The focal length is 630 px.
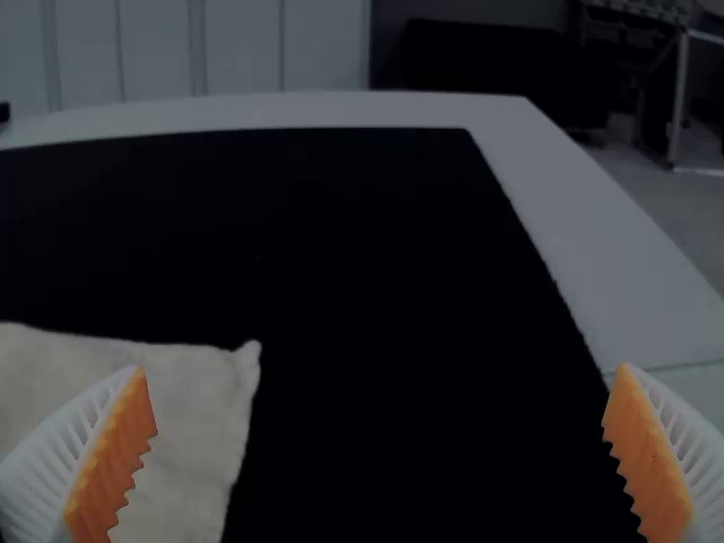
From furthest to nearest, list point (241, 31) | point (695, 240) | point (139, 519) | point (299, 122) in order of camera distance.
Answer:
point (241, 31) > point (695, 240) > point (299, 122) > point (139, 519)

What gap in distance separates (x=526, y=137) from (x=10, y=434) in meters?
0.80

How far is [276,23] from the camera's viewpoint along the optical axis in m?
3.25

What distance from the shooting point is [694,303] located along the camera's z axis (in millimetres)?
523

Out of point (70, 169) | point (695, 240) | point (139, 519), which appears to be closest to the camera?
point (139, 519)

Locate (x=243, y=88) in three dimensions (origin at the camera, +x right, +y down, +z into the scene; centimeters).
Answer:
(-74.6, -114.7, 347.6)

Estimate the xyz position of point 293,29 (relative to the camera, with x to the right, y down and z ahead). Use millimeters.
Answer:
(-436, -1438, 3273)

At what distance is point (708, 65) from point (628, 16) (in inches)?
32.24

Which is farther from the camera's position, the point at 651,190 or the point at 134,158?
the point at 651,190

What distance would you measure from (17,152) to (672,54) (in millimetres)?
3087

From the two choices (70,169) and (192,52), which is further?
(192,52)

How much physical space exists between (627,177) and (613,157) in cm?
27.3

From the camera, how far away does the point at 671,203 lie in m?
2.67

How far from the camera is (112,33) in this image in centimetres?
317.8

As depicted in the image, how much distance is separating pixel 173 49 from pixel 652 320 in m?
3.43

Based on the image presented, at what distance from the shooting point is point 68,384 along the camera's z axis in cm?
37.8

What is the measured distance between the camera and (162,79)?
133.73 inches

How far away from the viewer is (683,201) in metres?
2.69

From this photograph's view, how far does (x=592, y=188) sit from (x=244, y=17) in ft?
9.86

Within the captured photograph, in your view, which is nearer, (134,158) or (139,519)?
(139,519)

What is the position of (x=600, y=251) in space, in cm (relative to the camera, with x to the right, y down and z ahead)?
(23.4, -3.2, 60.1)

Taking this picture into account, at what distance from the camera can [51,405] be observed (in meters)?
0.36

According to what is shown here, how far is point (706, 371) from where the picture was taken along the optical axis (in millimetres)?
440
